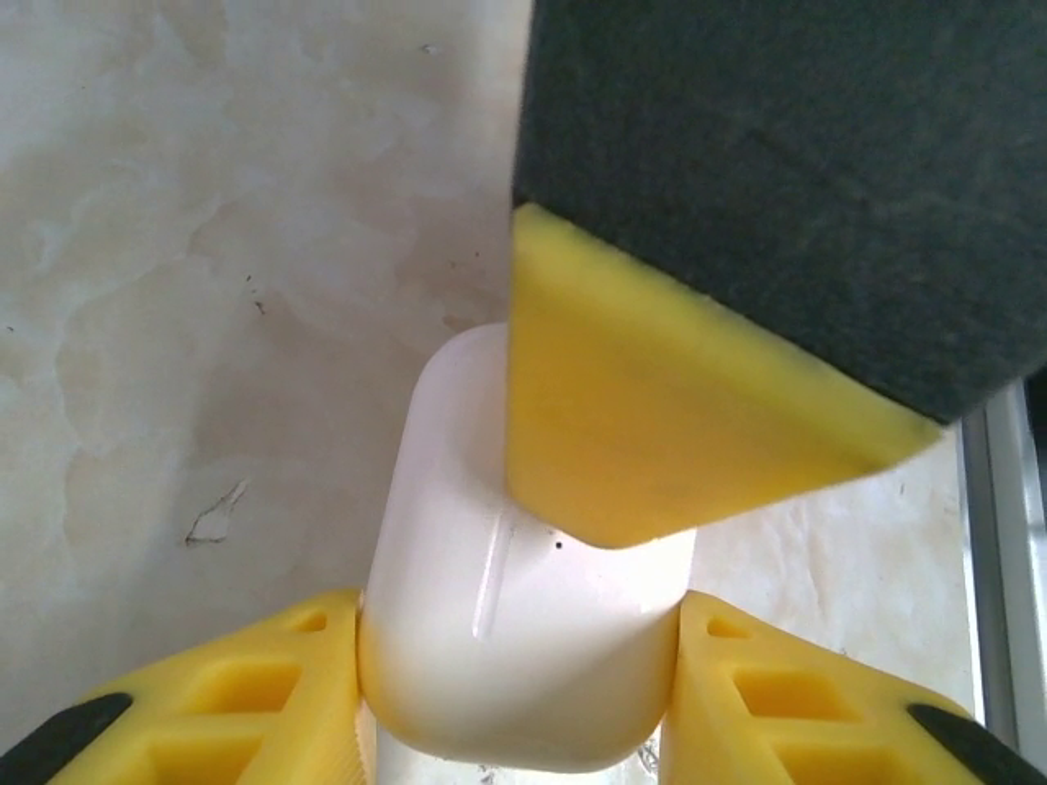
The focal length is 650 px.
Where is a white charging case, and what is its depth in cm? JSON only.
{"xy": [517, 645], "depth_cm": 7.9}
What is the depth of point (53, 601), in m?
0.122
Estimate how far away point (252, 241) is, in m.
0.159
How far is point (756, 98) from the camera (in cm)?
3.2
